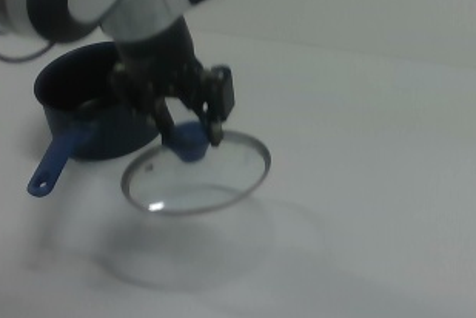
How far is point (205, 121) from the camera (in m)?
0.998
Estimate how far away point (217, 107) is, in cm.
97.4
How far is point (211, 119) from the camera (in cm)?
99.6
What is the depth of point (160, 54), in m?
0.924
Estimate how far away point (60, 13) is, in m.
0.780
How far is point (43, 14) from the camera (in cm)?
77.7
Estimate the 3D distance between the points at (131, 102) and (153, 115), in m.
0.027
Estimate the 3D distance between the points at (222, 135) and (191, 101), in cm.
6.5
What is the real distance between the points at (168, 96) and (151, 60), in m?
0.077
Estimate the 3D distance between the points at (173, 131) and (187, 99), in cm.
9.2
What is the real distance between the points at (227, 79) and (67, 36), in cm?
21.1
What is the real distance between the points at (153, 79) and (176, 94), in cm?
2.9
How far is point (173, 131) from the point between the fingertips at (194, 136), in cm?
2.7
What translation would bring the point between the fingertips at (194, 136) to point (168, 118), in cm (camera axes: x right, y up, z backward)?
-2.9, 2.1, 0.1
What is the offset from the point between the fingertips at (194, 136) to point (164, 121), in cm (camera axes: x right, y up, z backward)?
-3.3, 1.8, 1.0
